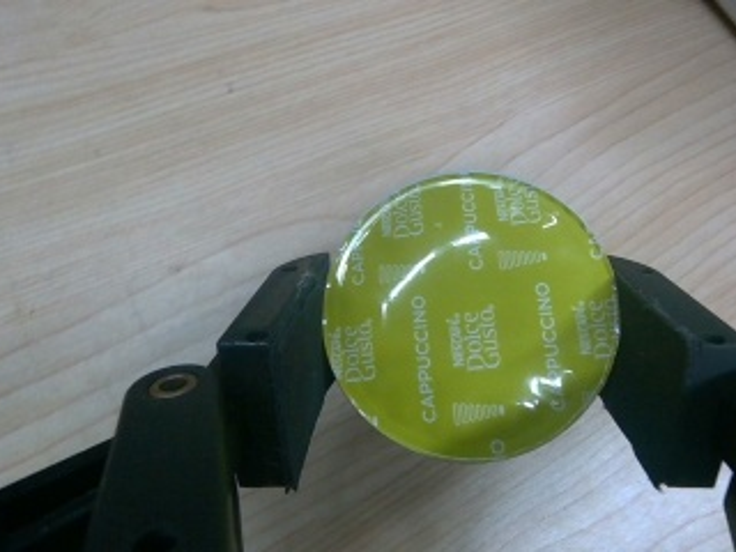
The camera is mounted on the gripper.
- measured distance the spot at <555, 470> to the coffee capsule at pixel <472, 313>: 3.4 inches
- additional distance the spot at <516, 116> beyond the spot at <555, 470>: 1.6 inches
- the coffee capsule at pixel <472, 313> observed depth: 3.0 inches
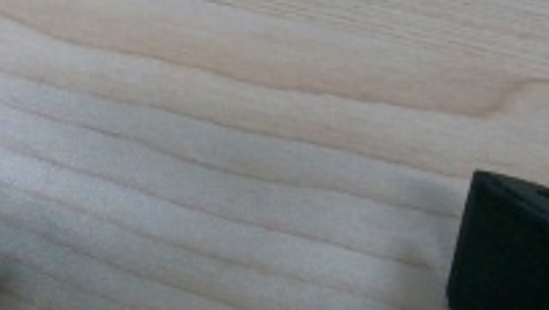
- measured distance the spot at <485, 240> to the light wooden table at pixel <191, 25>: 2.8 inches
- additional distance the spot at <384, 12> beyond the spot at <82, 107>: 1.0 inches
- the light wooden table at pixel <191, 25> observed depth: 5.0 inches
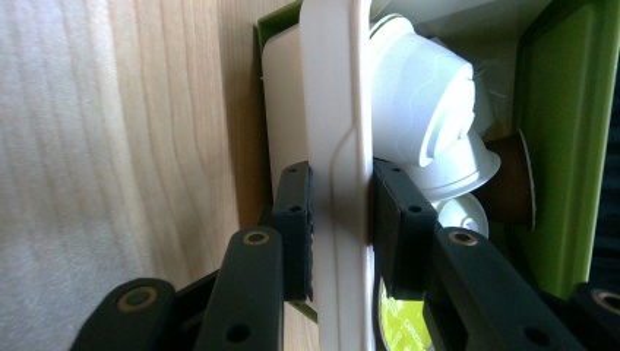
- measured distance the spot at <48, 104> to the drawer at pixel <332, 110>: 2.7 inches
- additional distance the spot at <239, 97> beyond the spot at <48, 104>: 2.4 inches
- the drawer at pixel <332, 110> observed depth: 3.3 inches
